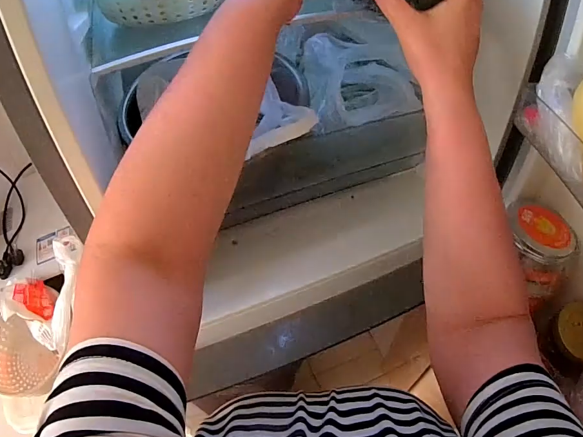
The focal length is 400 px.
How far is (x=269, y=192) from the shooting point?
1.742 ft

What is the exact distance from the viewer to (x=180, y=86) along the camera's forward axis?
0.837 feet

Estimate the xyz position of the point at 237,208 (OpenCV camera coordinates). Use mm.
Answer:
(-72, -14, 522)

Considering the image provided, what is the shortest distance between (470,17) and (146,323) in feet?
1.121

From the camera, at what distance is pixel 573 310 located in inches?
13.58

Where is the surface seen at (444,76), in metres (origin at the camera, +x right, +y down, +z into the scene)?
(0.126, -0.117, 0.292)

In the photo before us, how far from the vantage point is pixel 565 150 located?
26.7cm

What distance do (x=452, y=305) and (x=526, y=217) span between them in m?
0.157

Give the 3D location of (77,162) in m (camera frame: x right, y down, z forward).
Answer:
(-0.157, -0.043, 0.259)

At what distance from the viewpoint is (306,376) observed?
1.401 meters

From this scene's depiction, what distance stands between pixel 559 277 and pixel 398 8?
326mm

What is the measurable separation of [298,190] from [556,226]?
1.140 ft

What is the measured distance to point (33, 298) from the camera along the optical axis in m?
0.539

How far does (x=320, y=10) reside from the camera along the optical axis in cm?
38.8

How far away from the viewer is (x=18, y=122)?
21.3 centimetres

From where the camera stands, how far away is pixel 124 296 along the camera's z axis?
0.234 m
